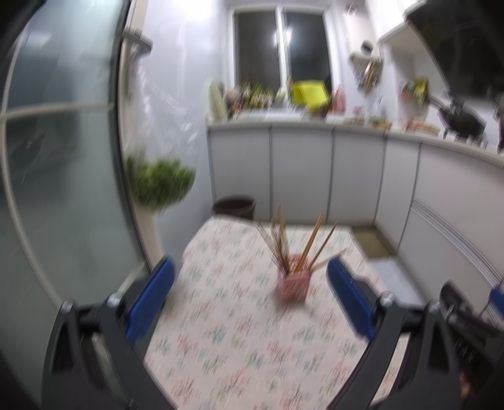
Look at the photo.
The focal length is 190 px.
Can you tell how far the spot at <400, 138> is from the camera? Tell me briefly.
The spot at <400, 138> is at a depth of 85.9 centimetres.
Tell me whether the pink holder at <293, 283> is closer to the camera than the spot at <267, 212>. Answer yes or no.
Yes.
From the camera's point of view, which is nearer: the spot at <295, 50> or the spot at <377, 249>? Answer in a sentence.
The spot at <295, 50> and the spot at <377, 249> differ in depth, and the closer of them is the spot at <377, 249>.
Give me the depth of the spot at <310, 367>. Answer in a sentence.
From where the picture was taken, the spot at <310, 367> is about 27.5 centimetres away.
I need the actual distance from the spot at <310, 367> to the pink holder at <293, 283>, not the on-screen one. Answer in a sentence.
Measured in 3D, the distance from the spot at <310, 367> to the pink holder at <293, 283> is 21.0 centimetres.
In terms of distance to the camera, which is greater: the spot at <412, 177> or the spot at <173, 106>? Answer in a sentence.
In this photo, of the spot at <412, 177> and the spot at <173, 106>, the more distant one is the spot at <412, 177>.
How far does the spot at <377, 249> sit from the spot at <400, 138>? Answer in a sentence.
Measured in 3D, the distance from the spot at <400, 138> to the spot at <377, 249> is 73.9 centimetres.
